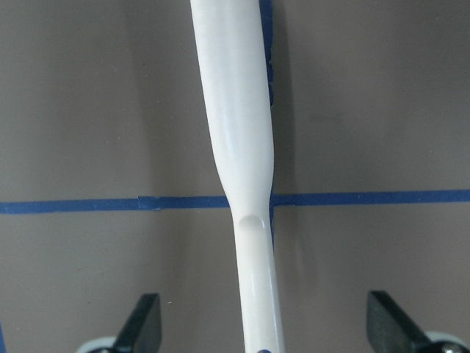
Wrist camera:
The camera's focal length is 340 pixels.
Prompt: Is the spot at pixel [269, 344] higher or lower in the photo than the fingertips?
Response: lower

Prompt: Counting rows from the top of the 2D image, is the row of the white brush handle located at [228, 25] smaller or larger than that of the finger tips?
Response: smaller

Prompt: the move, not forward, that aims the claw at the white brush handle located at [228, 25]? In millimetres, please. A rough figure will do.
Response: 17 left / 141 up

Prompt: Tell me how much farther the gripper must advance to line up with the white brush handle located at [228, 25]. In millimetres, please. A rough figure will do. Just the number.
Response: 45

